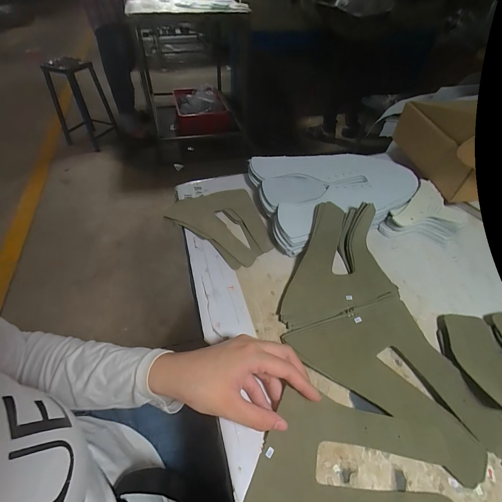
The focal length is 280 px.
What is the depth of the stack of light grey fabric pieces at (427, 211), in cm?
44.4
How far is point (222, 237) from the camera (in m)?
0.445
